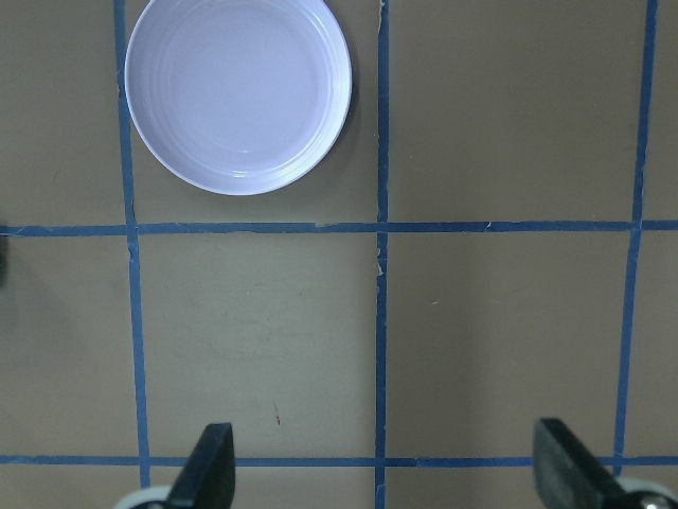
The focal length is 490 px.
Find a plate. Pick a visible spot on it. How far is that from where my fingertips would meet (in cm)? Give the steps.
Where the fingertips would meet: pixel (380, 432), depth ≈ 16.0 cm
Plate: pixel (238, 84), depth ≈ 45.4 cm
Forward = object depth − fingertip depth = 45.4 − 16.0 = 29.4 cm
Right of the fingertips ≈ -10.8 cm
Down from the fingertips ≈ -21.7 cm
Total distance = √(forward² + right² + down²) = √(29.4² + (-10.8)² + (-21.7)²) = 38.1 cm
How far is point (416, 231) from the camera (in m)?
0.47
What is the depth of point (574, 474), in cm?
12.0
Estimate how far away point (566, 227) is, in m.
0.47
